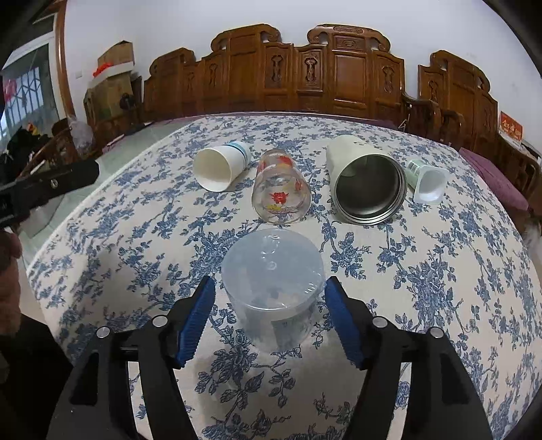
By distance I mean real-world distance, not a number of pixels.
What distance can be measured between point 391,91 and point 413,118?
358 millimetres

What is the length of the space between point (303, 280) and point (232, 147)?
26.5 cm

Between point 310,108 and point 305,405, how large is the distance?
137.7 cm

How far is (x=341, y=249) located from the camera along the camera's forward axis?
0.21 metres

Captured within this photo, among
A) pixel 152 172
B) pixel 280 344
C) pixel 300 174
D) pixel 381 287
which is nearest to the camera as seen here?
pixel 280 344

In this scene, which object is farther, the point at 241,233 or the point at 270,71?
the point at 270,71

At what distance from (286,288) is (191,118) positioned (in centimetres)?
159.0

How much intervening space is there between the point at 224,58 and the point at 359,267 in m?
1.62

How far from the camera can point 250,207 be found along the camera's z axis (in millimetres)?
277

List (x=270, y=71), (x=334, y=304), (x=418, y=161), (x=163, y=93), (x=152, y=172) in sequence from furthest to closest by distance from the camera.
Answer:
(x=163, y=93) > (x=270, y=71) > (x=152, y=172) > (x=418, y=161) > (x=334, y=304)

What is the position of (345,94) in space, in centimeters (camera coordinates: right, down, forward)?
(46.2, -81.8, 102.5)

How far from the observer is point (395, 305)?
0.16 meters

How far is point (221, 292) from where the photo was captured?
0.610 ft

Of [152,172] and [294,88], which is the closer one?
[152,172]

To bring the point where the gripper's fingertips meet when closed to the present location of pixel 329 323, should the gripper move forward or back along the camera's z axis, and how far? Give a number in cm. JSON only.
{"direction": "forward", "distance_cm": 2.8}

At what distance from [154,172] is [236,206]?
255mm

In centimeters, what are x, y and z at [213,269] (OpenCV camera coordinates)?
(-5.8, 4.2, 20.6)

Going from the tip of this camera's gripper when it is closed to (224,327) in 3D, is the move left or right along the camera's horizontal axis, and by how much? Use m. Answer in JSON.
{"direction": "left", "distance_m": 0.040}

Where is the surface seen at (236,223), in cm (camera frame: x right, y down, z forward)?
(-4.1, -0.6, 25.6)

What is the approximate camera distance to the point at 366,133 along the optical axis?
50.2cm

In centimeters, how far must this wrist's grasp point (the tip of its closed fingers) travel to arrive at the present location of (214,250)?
11.6

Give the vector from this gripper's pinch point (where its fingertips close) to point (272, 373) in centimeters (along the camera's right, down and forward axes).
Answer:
(0.1, 7.3, 0.1)

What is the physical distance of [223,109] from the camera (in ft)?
4.32

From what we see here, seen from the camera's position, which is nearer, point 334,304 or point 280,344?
point 334,304

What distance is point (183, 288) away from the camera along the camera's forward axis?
189mm

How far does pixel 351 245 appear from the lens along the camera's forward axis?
8.54 inches

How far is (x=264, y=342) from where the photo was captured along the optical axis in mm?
126
